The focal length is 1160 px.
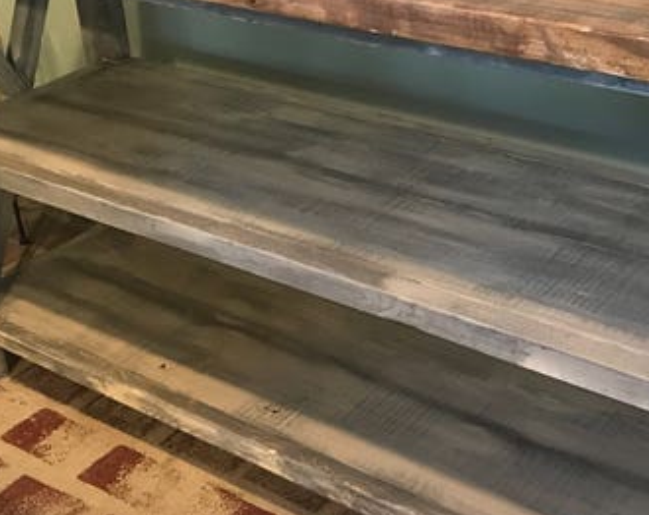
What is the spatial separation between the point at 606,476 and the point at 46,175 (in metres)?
1.00

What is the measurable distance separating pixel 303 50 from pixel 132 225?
64cm

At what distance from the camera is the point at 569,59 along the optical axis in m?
1.13

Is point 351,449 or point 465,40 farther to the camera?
point 351,449

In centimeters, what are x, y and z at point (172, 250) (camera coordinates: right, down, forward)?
(-32, -1, 241)

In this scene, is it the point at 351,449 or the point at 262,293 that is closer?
the point at 351,449

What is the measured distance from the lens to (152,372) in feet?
6.68

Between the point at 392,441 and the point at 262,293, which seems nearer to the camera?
the point at 392,441

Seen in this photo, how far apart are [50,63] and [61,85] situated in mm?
590

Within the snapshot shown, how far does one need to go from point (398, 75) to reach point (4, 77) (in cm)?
76

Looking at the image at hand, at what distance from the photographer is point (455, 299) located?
1473 millimetres

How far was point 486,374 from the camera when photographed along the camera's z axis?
1.96 metres

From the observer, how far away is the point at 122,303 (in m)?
2.24

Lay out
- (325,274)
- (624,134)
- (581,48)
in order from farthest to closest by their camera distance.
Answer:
(624,134)
(325,274)
(581,48)

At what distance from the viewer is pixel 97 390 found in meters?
2.06

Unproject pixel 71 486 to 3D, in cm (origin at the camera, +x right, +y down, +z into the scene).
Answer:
(-44, 40, 203)

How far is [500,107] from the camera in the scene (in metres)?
2.02

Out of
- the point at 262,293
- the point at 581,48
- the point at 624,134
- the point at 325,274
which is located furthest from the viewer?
the point at 262,293

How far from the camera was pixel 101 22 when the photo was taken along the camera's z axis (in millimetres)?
2394

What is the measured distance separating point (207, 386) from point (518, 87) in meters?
0.74

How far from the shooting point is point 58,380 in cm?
233

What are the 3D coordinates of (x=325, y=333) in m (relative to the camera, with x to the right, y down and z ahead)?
(0.00, 0.14, 2.09)

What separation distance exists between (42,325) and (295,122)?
0.62m
